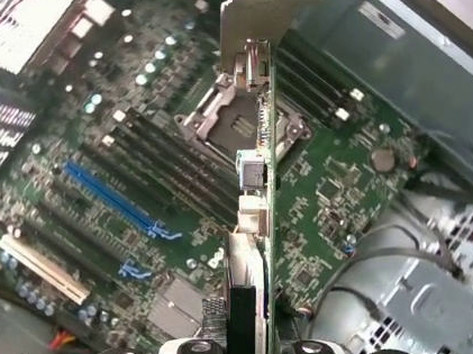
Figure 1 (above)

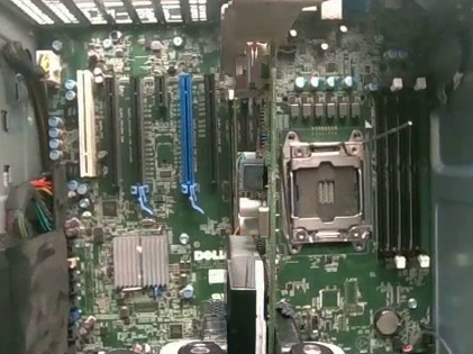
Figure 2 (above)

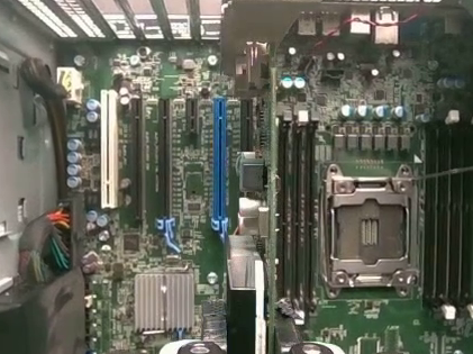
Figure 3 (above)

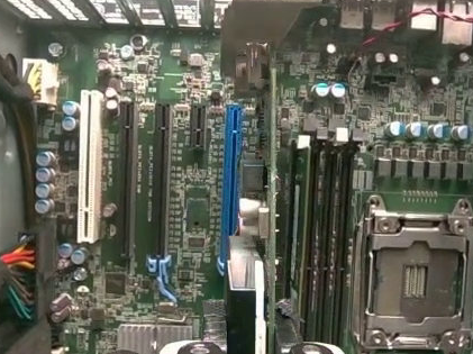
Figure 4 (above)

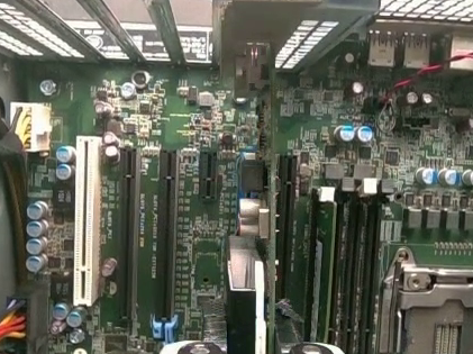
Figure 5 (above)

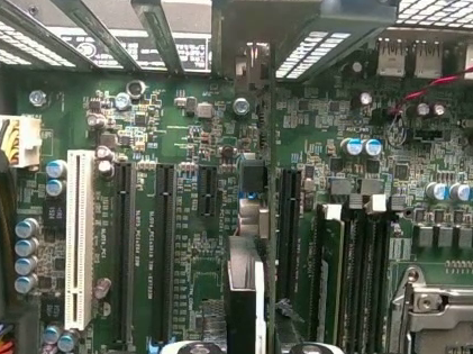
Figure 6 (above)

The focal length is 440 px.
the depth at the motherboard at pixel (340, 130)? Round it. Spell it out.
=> twenty-two centimetres
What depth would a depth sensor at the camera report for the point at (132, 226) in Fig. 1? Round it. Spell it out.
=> thirty-eight centimetres
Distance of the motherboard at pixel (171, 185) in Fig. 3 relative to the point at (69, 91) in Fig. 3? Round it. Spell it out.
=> ten centimetres
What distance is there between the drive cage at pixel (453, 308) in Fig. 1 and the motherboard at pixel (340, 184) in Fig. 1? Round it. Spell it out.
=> thirteen centimetres
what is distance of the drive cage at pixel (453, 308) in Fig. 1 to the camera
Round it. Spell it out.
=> thirty-one centimetres
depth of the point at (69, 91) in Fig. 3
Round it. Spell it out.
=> thirty centimetres
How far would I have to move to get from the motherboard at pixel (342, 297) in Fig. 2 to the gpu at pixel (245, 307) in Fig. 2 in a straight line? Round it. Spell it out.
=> twenty-eight centimetres
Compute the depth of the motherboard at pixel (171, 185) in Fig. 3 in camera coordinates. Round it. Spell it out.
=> thirty-four centimetres
